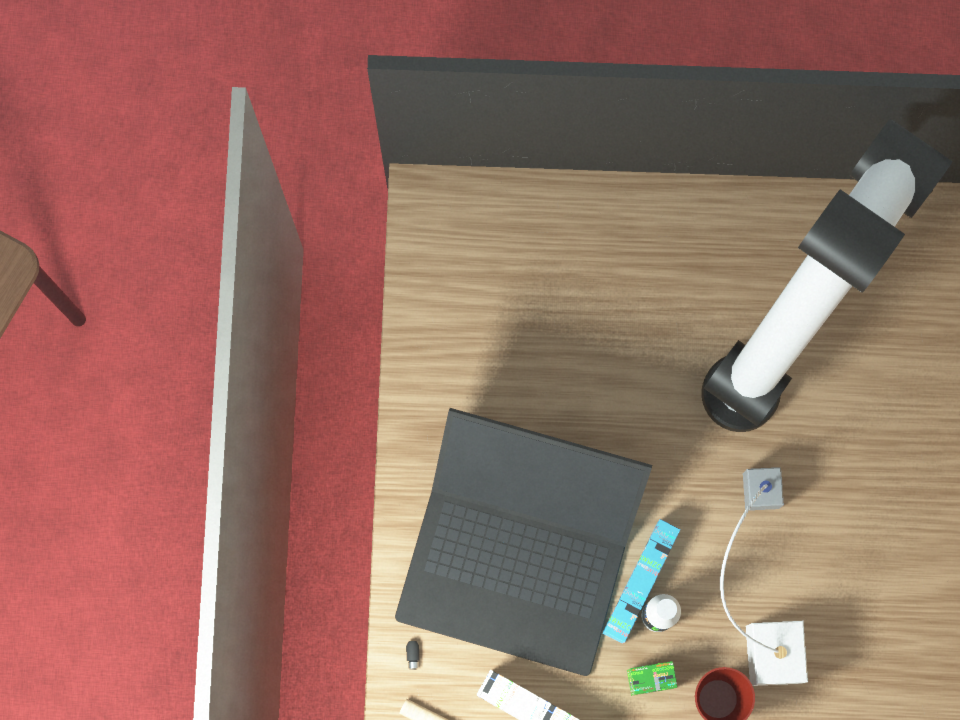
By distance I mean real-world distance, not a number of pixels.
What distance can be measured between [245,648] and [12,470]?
0.867m

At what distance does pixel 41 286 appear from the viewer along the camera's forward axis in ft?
11.797

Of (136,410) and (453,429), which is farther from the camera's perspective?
(136,410)

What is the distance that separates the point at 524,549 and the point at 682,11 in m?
1.369

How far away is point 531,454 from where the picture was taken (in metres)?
3.059

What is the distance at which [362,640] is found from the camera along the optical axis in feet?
12.555

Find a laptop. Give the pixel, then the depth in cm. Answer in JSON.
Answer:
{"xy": [521, 542], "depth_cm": 315.9}

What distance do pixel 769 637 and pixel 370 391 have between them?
44.10 inches

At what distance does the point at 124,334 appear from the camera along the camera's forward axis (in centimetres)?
393.5

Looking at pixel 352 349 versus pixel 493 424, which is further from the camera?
pixel 352 349

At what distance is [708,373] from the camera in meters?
3.187

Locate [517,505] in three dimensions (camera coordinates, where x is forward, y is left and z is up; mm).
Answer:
(3148, -57, -223)

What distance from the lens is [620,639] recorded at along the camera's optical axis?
309.7cm

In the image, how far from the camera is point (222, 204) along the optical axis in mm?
3982

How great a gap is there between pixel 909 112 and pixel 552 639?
3.111ft

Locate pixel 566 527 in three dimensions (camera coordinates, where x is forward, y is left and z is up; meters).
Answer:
(3.158, -0.133, -0.257)

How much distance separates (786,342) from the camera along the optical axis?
112.33 inches
